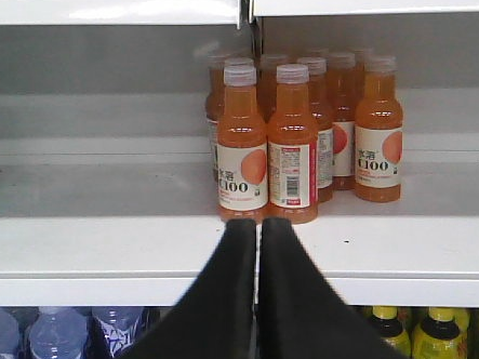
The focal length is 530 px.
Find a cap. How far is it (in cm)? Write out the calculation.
Position in the image: (289, 75)
Opposite edges: (277, 74), (308, 74)
Apparent size = 308 - 277 = 31 px
Real size ≈ 3.8 cm
Distance = focal length * real size / apparent size = 530 * 3.8 / 31 = 65.0 cm
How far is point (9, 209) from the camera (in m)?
0.735
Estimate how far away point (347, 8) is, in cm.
47.2
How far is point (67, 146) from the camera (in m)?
0.896
